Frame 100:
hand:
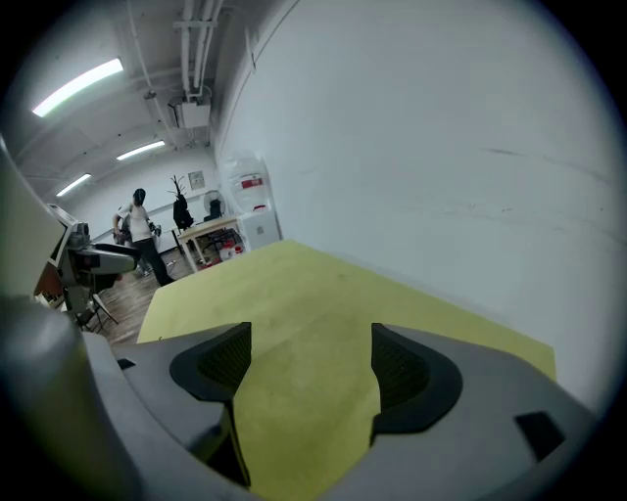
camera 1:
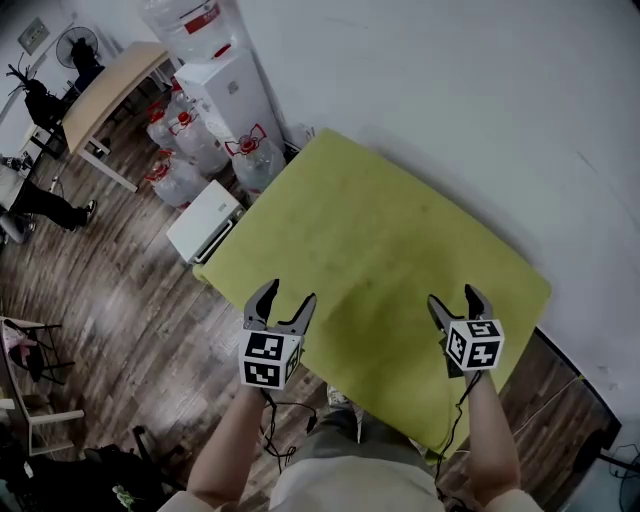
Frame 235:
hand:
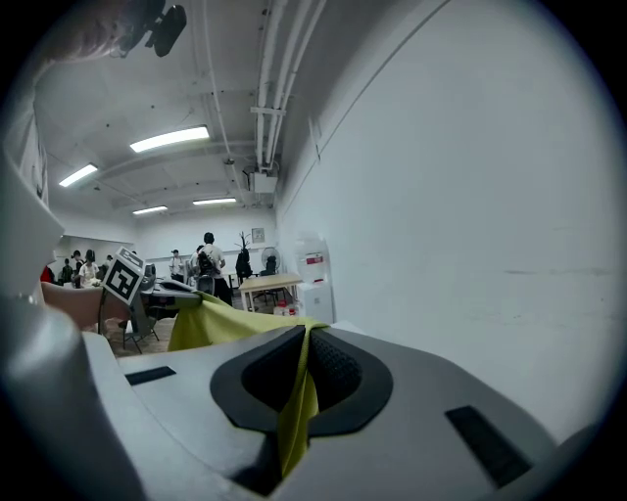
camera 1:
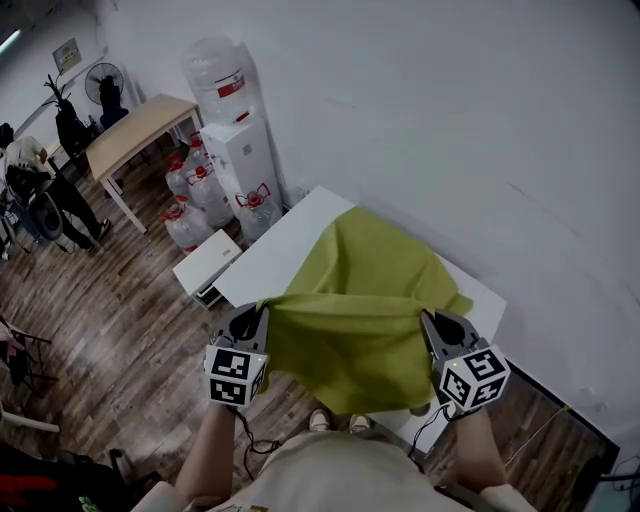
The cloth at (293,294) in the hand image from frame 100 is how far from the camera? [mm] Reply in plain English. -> Approximately 320 mm.
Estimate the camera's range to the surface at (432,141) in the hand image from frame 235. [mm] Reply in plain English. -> I'd estimate 401 mm.
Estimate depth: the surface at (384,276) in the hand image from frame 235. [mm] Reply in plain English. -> 753 mm from the camera.
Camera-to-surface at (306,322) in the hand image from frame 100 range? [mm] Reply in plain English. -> I'd estimate 245 mm.
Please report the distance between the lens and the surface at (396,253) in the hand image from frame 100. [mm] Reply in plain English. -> That's 475 mm.
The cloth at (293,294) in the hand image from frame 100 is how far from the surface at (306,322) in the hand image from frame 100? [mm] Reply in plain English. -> Best guess: 87 mm.
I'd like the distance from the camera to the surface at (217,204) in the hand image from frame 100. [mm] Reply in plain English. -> Depth: 3150 mm.
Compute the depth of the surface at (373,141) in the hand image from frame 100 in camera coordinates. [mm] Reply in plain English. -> The depth is 390 mm.
